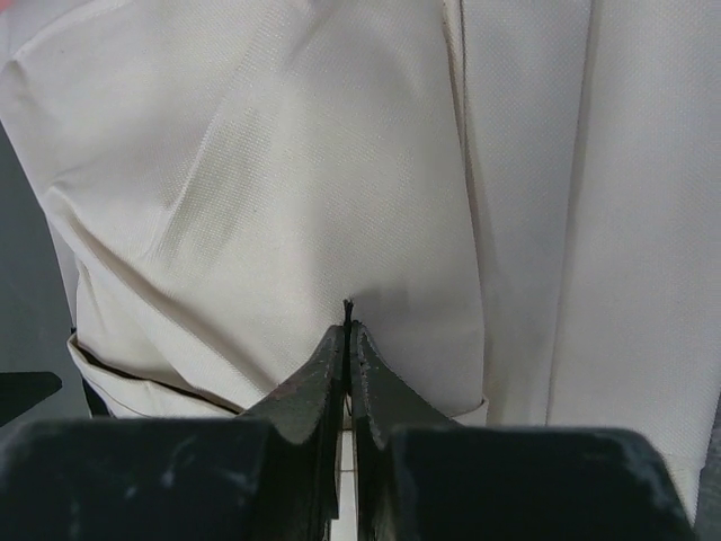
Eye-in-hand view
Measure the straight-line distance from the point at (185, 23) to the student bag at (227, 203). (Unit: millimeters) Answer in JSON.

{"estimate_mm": 66}

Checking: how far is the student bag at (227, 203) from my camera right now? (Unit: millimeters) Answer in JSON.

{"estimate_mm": 156}

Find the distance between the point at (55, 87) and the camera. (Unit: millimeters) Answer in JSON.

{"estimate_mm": 189}

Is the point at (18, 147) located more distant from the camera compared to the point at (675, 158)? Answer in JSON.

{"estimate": true}

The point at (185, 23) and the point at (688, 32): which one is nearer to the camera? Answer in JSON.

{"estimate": "point at (688, 32)"}

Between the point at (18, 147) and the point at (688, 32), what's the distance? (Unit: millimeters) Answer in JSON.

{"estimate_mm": 261}

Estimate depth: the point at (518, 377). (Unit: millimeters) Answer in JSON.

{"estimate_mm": 158}

